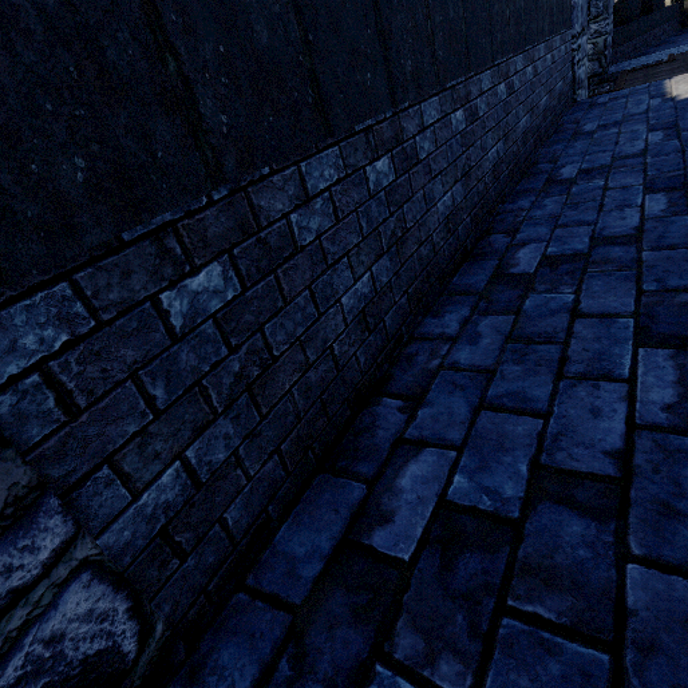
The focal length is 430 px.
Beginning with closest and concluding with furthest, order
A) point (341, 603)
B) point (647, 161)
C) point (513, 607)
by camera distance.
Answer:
point (513, 607) → point (341, 603) → point (647, 161)

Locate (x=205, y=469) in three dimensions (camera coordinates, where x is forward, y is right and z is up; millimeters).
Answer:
(1354, -450, -405)

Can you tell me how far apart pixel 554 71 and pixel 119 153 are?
717 cm

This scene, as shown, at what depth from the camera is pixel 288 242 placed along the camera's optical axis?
5.40 ft

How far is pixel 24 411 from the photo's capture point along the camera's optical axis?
3.00ft

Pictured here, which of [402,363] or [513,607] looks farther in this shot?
[402,363]

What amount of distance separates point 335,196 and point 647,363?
1.50 meters

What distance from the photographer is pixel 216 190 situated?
1.34m

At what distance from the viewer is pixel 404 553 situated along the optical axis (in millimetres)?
1407

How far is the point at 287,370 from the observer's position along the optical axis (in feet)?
5.49

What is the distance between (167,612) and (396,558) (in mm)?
730

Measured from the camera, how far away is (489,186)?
3.88 m

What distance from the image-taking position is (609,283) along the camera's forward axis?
2494 mm

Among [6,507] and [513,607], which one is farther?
[513,607]

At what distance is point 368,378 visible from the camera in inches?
87.7

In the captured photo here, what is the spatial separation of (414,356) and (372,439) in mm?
668

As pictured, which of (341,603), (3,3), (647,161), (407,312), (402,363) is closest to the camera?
(3,3)

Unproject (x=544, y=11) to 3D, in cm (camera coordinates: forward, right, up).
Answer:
(545, 243, 407)

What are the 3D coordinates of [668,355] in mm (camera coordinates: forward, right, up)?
(1895, 1362, -50)

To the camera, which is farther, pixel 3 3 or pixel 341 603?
pixel 341 603

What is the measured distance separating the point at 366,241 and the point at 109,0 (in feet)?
4.41

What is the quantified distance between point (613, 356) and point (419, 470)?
3.36 feet

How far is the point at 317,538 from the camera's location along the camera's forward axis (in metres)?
1.52
